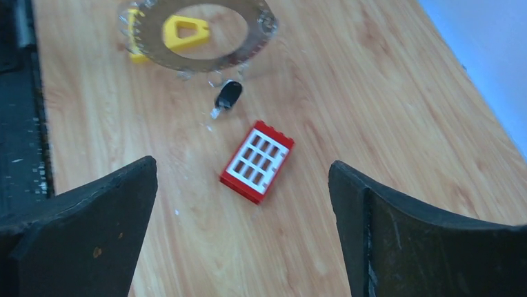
Q1. Can I get the width of the red block seen at 250,173?
A: 62 mm B: 36 mm C: 108 mm D: 188 mm
A1. A: 62 mm

Q2. What's the overall length of the red block seen at 250,173?
A: 99 mm B: 252 mm C: 158 mm D: 403 mm
A2. A: 99 mm

Q3. Give the depth of the red block seen at 250,173 relative to the camera.
A: 729 mm B: 204 mm C: 386 mm
A3. C: 386 mm

